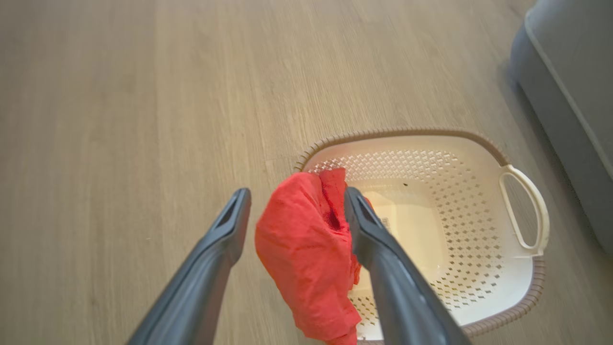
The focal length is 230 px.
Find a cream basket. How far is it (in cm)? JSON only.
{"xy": [426, 171], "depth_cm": 39.0}
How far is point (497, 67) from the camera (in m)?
0.561
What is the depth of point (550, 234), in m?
0.442
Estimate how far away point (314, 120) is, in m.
0.476
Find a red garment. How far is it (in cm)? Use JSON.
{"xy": [303, 235], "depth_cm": 22.9}
